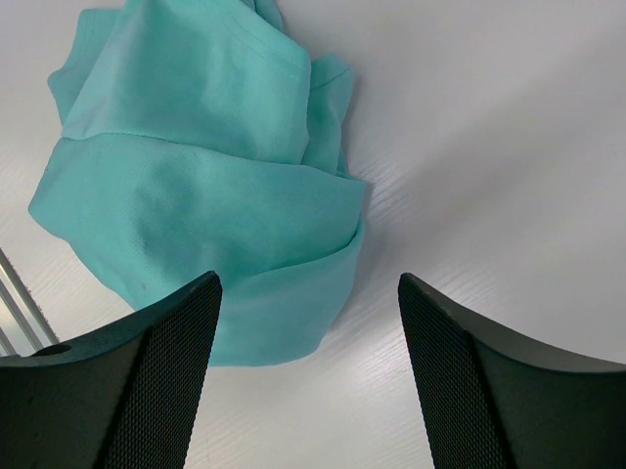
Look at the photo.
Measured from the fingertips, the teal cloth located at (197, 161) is eighty-one millimetres away.
